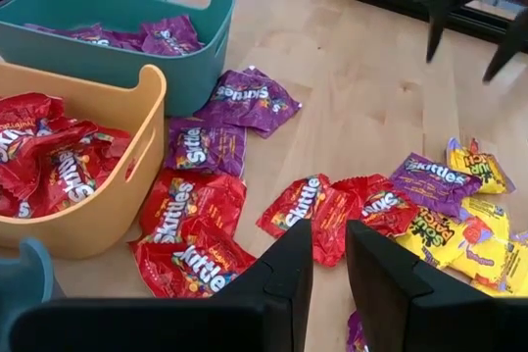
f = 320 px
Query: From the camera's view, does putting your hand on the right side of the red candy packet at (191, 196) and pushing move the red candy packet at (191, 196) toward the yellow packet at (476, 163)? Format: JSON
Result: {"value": "no"}
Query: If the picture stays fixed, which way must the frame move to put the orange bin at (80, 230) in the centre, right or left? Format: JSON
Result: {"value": "left"}
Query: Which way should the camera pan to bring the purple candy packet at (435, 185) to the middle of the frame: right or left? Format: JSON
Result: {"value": "right"}
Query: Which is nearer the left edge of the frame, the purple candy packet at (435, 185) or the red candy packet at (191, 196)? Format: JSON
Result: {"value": "the red candy packet"}
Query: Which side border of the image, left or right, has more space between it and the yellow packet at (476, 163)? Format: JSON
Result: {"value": "left"}
